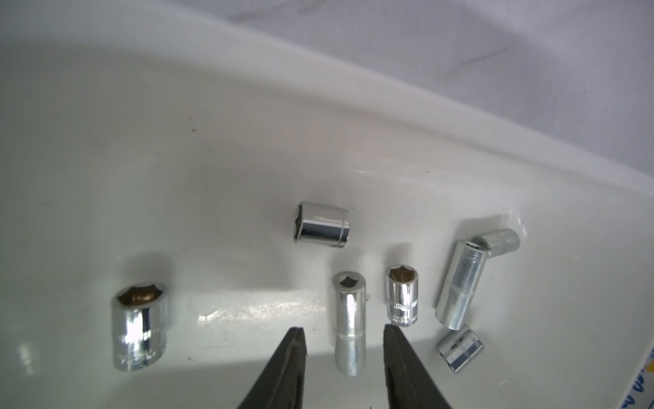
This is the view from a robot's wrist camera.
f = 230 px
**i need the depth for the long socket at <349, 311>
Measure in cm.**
11.4

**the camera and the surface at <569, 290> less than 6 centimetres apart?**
No

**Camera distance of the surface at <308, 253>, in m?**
0.104

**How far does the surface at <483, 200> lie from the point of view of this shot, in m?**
0.131

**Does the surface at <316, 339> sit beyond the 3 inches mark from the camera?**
Yes

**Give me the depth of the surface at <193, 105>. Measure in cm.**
7.9

